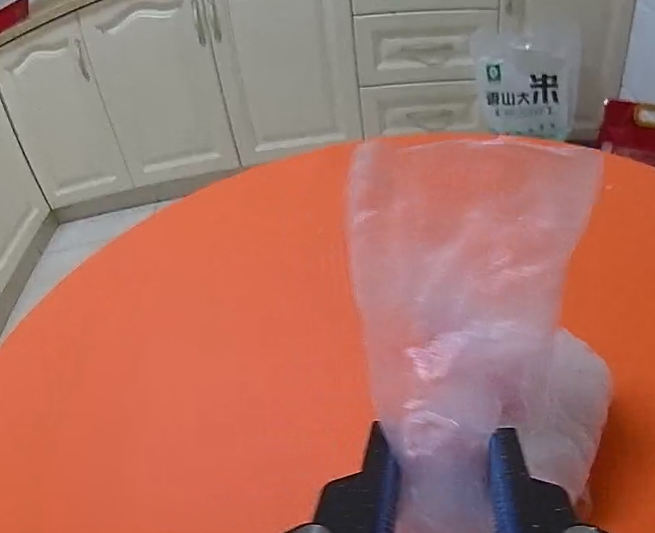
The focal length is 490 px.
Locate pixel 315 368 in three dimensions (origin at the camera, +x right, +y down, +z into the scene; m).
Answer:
(-0.006, 0.047, 0.238)

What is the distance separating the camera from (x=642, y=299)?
23.3 centimetres

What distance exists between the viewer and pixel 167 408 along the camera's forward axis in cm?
23.6

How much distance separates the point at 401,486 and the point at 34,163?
1.950 meters

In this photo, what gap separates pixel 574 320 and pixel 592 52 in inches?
53.36

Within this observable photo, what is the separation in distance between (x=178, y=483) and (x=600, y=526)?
0.176 m

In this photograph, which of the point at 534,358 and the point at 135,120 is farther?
the point at 135,120

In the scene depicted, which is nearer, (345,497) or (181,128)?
(345,497)

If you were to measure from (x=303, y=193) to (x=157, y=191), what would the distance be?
1.515 metres

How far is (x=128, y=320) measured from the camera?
285 millimetres

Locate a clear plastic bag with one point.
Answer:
[471,269]

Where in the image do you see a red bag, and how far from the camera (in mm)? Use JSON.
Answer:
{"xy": [648, 128], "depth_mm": 972}

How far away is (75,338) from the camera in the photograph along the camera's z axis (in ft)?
0.926

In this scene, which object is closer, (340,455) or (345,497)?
(345,497)

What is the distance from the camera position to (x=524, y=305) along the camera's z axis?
0.119 meters

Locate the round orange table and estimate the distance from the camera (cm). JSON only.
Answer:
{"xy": [158, 396], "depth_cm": 24.2}

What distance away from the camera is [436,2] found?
1244 mm

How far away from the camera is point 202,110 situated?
1530mm

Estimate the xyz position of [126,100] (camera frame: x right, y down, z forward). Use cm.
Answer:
(-66.5, -52.9, 150.6)

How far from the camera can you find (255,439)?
21.5 cm
